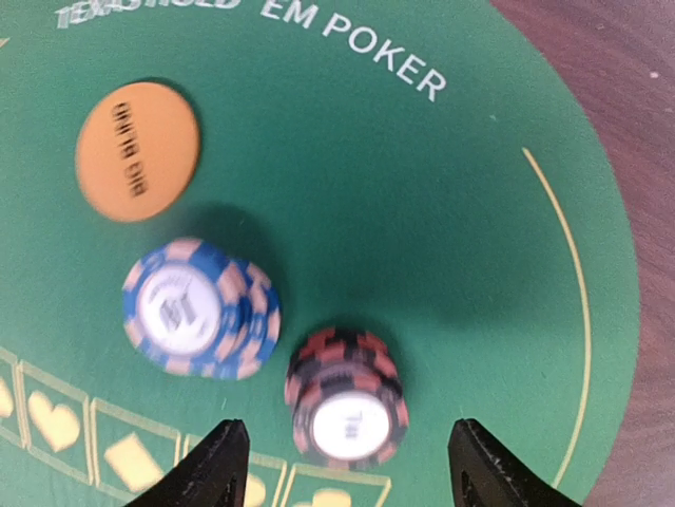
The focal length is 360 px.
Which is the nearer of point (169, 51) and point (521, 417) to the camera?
point (169, 51)

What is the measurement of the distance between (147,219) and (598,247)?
17.9 centimetres

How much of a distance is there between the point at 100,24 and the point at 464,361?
197 millimetres

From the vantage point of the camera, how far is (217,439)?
77mm

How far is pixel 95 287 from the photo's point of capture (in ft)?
0.368

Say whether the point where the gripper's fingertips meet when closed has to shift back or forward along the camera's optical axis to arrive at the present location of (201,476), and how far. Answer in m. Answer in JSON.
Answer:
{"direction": "back", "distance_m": 0.031}

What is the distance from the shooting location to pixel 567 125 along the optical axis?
11.9cm

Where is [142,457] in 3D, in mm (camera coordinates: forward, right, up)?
(122, -88, -90)

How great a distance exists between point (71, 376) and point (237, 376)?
8.1 centimetres

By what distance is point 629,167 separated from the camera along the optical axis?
0.126 m

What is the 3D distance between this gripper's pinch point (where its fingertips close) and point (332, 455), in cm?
2.7

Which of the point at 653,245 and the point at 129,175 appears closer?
the point at 129,175

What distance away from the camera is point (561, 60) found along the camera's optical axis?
11.8cm

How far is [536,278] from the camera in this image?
12.6 centimetres

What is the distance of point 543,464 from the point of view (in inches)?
5.49

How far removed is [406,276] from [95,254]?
114 millimetres

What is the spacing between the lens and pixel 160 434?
12.1 cm

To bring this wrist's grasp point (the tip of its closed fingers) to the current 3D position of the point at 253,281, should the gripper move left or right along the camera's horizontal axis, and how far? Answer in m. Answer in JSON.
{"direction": "left", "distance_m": 0.029}

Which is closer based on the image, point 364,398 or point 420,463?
point 364,398

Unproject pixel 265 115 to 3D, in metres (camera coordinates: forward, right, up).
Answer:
(0.111, -0.026, 0.045)

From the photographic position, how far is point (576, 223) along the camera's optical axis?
12.4cm

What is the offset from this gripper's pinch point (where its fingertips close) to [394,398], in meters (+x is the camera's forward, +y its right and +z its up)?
(0.020, 0.016, 0.005)

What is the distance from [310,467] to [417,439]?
0.147ft

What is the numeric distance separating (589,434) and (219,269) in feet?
0.634

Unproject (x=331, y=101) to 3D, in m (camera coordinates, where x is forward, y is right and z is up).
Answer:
(0.112, -0.004, 0.049)
